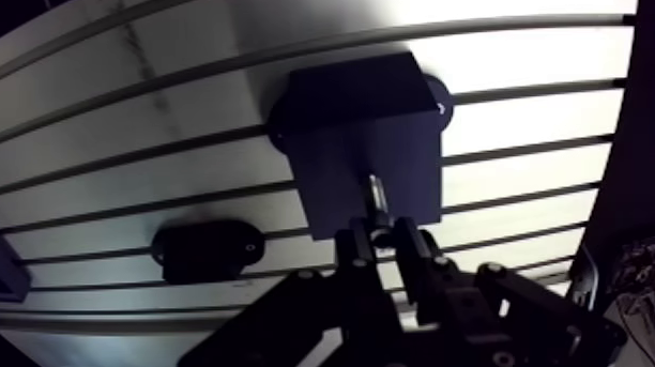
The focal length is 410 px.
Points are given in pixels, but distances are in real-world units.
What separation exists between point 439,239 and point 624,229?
6.759 feet

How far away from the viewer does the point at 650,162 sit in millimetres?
1480

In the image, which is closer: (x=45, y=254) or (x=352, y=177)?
(x=352, y=177)

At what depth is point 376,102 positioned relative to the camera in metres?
0.196

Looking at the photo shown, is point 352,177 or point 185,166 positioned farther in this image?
point 185,166

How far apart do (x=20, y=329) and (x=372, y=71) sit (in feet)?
1.948

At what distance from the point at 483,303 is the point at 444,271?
2.7cm

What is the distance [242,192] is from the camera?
308 millimetres

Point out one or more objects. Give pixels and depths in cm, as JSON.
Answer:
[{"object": "dark blue block", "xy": [355, 117], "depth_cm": 18.9}, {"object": "bolt", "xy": [375, 194], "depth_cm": 19.2}]

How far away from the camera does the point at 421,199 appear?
215 millimetres

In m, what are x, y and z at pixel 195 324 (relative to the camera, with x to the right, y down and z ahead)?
(-0.147, 0.158, 0.424)

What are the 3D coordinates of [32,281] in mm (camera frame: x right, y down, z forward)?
(-349, 116, 386)

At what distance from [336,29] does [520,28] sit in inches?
4.53

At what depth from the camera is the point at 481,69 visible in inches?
9.44

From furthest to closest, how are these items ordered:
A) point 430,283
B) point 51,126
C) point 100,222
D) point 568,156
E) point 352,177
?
point 100,222
point 568,156
point 51,126
point 352,177
point 430,283

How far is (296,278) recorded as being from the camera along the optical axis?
0.127 meters

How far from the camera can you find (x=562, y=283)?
386 millimetres

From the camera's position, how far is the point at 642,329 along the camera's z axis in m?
1.725
